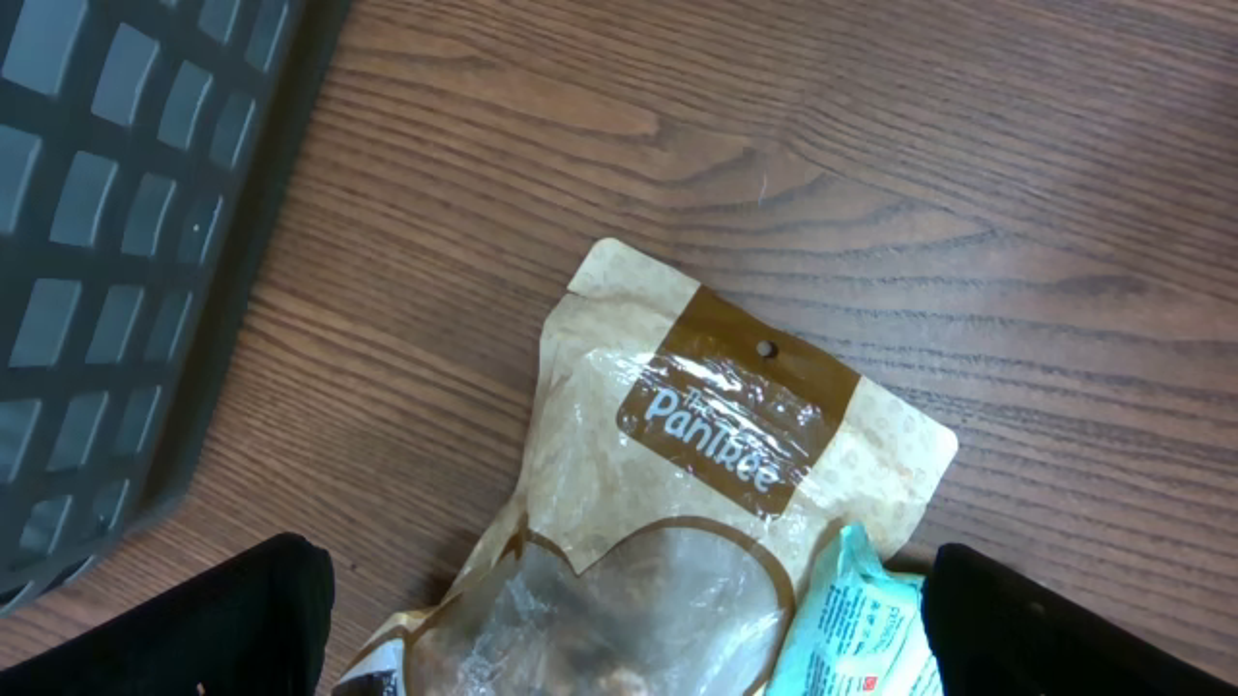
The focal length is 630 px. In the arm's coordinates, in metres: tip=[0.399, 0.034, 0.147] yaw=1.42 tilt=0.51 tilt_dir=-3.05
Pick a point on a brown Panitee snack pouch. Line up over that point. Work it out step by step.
Brown Panitee snack pouch: at (716, 447)
Spot straight below the gripper: (665, 459)
Error right in the picture ≈ 0.018 m
Error up in the picture ≈ 0.005 m
Picture right, in the arm's axes = (cos(yaw), sin(yaw)) = (cos(1.42), sin(1.42)) = (0.150, 0.989)
Picture up, in the arm's axes = (-sin(yaw), cos(yaw)) = (-0.989, 0.150)
Move = error right × picture right + error up × picture up = 0.018 × (0.150, 0.989) + 0.005 × (-0.989, 0.150) = (-0.002, 0.019) m
Target = tip + move = (0.399, 0.034) + (-0.002, 0.019) = (0.397, 0.053) m
Length of the move = √((-0.002)² + 0.019²) = 0.019 m
Lined up already (within 0.02 m)? 0.019 < 0.02, so yes
